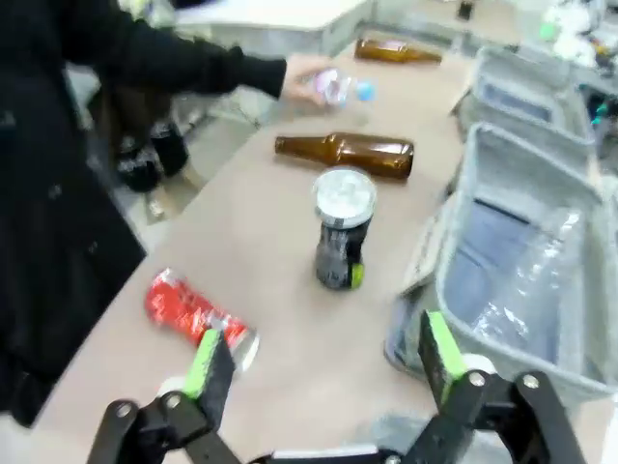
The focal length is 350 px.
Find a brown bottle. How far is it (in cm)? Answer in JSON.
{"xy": [384, 157], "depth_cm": 44.3}
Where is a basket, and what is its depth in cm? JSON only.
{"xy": [524, 183], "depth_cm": 40.3}
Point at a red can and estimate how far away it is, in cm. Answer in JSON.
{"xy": [175, 304], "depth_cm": 32.4}
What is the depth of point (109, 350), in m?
0.333
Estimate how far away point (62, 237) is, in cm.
34.5
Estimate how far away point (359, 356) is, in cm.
32.7
